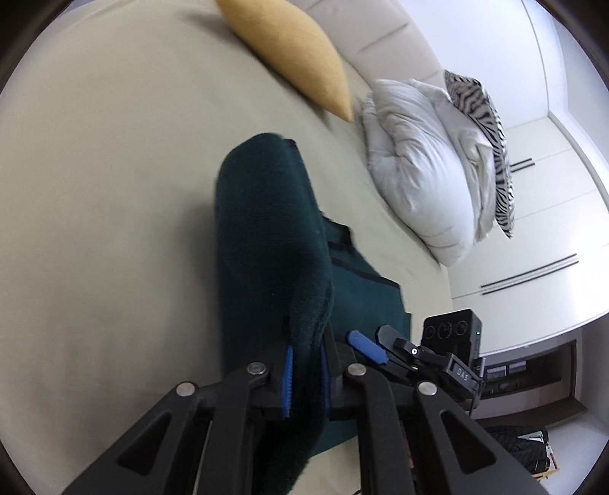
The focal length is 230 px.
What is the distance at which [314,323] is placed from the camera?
104 mm

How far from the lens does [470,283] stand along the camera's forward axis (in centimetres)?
151.6

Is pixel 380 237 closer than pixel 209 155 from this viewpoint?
No

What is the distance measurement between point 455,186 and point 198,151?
572mm

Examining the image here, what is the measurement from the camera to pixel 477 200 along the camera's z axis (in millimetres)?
542

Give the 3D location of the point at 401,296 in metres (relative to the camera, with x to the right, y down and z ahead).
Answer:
(0.195, 0.065, 0.437)

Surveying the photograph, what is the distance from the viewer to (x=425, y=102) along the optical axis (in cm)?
49.9

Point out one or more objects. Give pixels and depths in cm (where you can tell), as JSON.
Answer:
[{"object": "yellow cushion", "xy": [289, 50]}, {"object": "zebra-striped cushion", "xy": [500, 147]}, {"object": "bundled white duvet", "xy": [415, 160], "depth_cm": 45.7}, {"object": "dark green garment", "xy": [267, 229]}, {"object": "beige bed", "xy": [95, 190]}]

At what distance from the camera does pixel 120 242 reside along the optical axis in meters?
0.13

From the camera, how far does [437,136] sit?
463 mm

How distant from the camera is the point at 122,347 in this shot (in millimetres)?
110

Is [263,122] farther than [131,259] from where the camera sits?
Yes

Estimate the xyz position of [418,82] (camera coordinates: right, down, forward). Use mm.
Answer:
(441, -702, 622)

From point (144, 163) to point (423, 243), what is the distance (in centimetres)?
83.8

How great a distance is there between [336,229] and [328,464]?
1.037 ft

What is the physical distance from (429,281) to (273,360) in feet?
2.48

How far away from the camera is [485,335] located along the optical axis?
1.36 meters

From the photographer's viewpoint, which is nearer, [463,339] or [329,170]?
[463,339]
